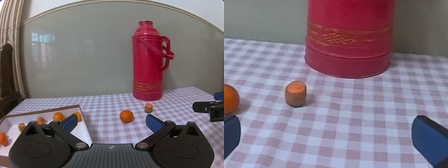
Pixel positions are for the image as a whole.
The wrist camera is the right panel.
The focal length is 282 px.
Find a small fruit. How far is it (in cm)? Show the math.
Pixel: (296, 93)
Edge pixels: (295, 81), (295, 107)
Size in the image = 107 - 81 = 26 px
Physical size ≈ 3.5 cm
Distance = focal length * physical size / size in the image = 282 * 3.5 / 26 = 38.0 cm
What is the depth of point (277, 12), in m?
0.585
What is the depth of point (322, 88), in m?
0.415
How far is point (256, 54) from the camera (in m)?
0.511
